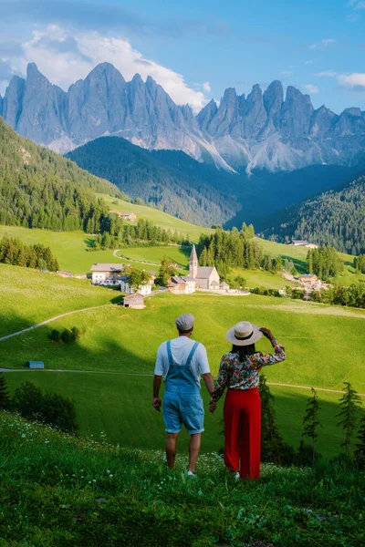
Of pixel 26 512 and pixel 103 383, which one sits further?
pixel 103 383

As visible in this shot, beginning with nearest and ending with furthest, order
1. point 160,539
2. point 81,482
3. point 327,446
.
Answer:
point 160,539, point 81,482, point 327,446

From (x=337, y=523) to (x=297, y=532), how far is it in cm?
79

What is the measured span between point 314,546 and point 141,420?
1698 inches

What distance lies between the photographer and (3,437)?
481 inches

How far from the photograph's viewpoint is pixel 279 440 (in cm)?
3981

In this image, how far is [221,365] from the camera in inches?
447

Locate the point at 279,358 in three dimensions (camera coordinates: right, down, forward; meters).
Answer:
(2.40, 2.10, 11.41)

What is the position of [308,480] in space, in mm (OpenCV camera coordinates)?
(2572, 4225, 9414)

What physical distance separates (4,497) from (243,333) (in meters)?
5.96

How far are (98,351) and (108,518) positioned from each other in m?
68.6

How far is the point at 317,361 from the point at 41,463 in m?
74.0

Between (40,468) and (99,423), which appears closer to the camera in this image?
(40,468)

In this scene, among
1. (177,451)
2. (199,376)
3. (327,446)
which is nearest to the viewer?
(199,376)

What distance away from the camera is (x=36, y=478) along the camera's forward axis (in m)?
8.29

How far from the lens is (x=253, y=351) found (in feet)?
36.9

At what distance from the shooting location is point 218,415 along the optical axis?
52.3 meters

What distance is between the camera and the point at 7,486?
7.74 meters

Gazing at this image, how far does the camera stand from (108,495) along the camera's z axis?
7.77m

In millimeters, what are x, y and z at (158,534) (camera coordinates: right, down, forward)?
(-357, 3854, 6820)

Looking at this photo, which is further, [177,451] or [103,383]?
[103,383]

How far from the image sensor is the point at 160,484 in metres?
8.42

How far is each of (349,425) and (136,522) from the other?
38941 millimetres
